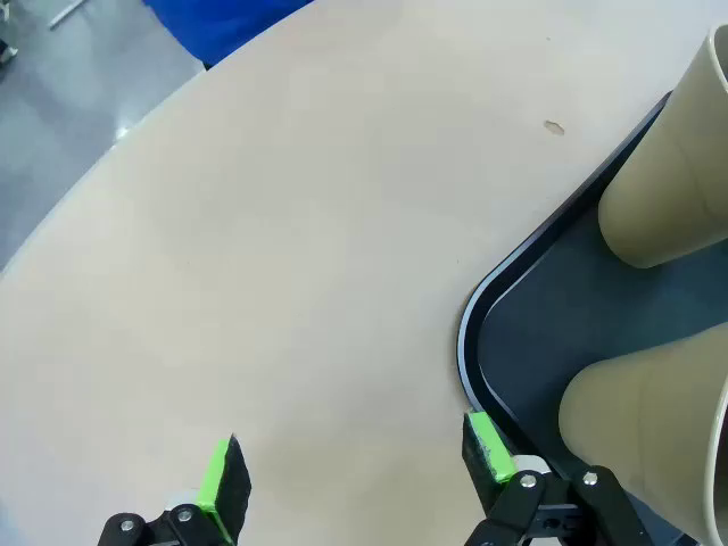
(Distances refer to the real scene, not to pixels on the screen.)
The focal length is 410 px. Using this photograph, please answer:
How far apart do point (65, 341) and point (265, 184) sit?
0.674ft

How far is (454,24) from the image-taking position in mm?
284

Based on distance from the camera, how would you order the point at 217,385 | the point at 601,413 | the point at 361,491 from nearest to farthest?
the point at 601,413, the point at 361,491, the point at 217,385

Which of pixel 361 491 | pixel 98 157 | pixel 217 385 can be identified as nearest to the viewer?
pixel 361 491

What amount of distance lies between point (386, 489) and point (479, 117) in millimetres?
250

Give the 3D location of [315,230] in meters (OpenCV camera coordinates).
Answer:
(-0.027, -0.032, 0.261)

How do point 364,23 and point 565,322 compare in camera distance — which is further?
point 364,23

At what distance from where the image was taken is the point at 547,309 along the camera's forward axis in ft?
0.760

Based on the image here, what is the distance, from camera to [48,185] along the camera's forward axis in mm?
1408

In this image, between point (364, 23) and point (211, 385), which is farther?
point (364, 23)

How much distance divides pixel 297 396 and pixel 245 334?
0.051 metres

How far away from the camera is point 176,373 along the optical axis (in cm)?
25.4

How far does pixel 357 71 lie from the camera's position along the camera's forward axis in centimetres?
28.3

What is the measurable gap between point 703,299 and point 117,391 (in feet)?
1.389

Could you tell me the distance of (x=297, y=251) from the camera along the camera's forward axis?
0.260 meters

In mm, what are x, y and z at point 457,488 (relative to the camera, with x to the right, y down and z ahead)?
(60, 124, 220)

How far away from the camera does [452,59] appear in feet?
0.905

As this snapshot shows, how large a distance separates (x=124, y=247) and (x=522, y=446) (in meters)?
0.306

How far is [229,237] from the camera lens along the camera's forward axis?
0.268 metres

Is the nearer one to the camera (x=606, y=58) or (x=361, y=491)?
(x=361, y=491)

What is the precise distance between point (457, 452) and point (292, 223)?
6.91 inches

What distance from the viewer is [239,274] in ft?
0.858

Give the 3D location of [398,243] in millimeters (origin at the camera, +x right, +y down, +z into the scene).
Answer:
(25, -23, 253)
